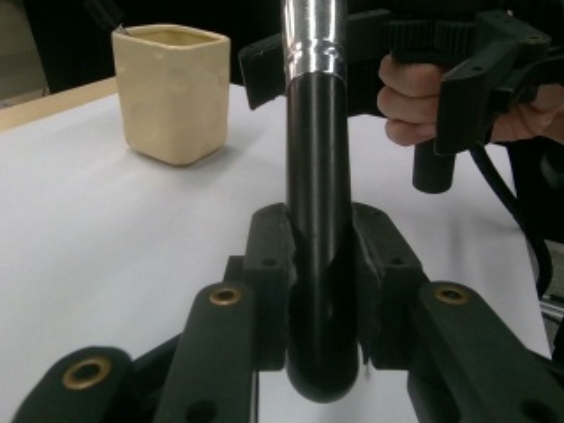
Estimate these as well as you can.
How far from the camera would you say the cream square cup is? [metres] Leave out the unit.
0.302

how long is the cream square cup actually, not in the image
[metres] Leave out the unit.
0.136

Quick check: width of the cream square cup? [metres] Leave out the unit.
0.096

